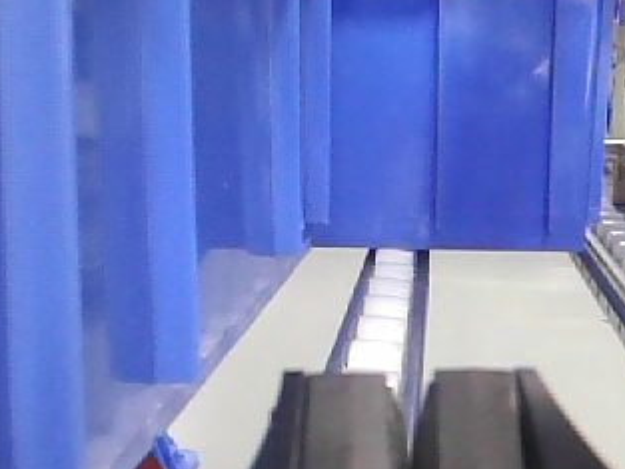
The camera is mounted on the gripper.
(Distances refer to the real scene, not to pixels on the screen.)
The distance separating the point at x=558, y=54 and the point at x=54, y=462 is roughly 45 cm.
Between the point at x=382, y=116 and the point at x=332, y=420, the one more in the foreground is the point at x=332, y=420.
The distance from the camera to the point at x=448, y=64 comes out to 58 cm.
